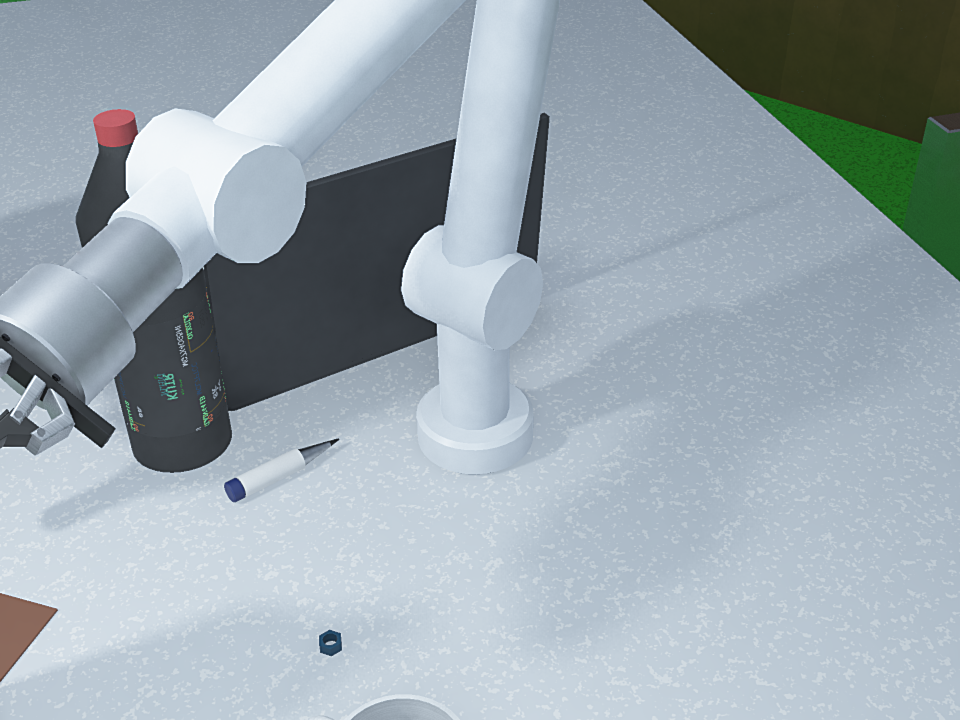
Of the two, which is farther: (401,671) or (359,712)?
(401,671)

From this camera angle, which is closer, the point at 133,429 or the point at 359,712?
the point at 359,712

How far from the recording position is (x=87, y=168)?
148.6cm

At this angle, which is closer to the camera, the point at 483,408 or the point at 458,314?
the point at 458,314

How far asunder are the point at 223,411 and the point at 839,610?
0.531 meters

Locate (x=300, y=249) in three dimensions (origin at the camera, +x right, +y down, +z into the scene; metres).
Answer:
(-0.154, -0.095, 1.028)

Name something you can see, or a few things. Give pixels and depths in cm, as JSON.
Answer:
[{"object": "nut", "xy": [327, 638], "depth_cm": 88.2}]

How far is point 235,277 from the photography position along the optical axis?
1008 millimetres

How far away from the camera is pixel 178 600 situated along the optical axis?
91.9 centimetres

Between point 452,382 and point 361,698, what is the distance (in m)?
0.274

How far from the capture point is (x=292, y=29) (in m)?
1.841

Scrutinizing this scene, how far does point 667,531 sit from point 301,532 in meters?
0.296

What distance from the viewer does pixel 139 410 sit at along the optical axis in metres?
0.998

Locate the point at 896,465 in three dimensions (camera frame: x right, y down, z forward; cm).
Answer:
(35.7, 9.1, 103.1)

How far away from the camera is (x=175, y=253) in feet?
2.331

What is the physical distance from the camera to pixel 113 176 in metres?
0.888

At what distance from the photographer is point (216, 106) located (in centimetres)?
162.4

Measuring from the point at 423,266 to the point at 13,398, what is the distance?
44.0 cm
